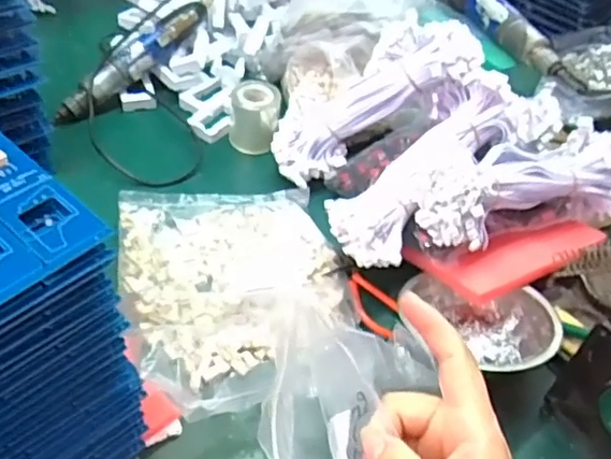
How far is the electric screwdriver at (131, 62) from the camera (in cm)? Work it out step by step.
Opposite edges: (55, 121), (205, 4)
Real size across the line of sight ~ 23.2 cm
Size in pixels = sqrt((205 - 55)**2 + (121 - 4)**2) = 190 px
Focal length ~ 600 px
Distance = focal length * real size / size in pixels = 600 * 23.2 / 190 = 73.3 cm
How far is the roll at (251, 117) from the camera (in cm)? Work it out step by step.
Opposite edges: (254, 79), (254, 155)
Real size across the line of sight ~ 8.8 cm
Size in pixels = 155 - 79 = 76 px
Distance = focal length * real size / size in pixels = 600 * 8.8 / 76 = 69.5 cm
